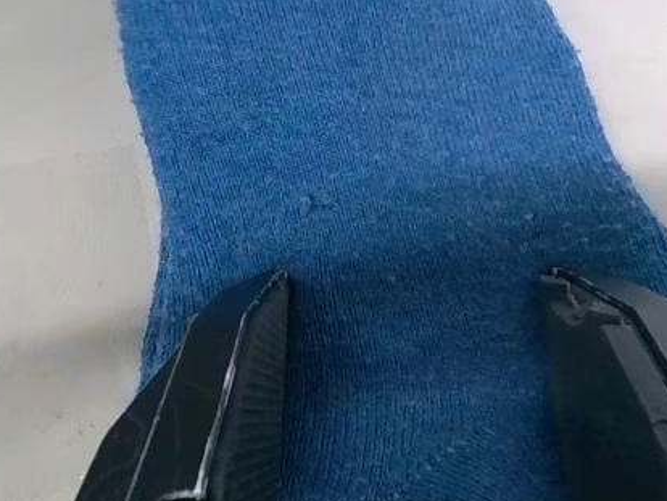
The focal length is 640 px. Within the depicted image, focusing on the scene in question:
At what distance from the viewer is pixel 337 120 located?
107 mm

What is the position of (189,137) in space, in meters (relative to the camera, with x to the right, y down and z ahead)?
(-0.025, -0.019, 0.109)

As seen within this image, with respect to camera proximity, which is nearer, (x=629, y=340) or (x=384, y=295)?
(x=629, y=340)

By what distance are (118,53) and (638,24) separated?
0.10 metres

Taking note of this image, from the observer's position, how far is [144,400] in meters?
0.07

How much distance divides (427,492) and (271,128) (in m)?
0.06

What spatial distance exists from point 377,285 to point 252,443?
3.4 centimetres

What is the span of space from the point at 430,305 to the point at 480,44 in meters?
0.05

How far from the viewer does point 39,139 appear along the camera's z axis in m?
0.11

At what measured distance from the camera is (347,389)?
94 mm

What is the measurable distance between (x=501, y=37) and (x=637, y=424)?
0.08m

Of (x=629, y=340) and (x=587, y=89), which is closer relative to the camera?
(x=629, y=340)

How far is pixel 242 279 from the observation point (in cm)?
9.8

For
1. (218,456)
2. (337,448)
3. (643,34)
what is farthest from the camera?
(643,34)

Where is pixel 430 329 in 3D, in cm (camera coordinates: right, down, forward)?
(1.5, 1.2, 9.7)

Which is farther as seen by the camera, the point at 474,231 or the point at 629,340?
the point at 474,231

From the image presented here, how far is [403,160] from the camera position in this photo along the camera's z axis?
10.3 centimetres

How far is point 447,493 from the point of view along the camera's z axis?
3.37 inches

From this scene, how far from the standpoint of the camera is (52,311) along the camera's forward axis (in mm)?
101

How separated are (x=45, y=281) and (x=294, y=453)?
48mm

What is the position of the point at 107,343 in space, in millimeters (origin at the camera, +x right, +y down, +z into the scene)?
(-35, 14, 99)

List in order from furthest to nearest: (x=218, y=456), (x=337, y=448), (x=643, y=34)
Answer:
(x=643, y=34) → (x=337, y=448) → (x=218, y=456)

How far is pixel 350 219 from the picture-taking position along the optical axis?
0.327 ft
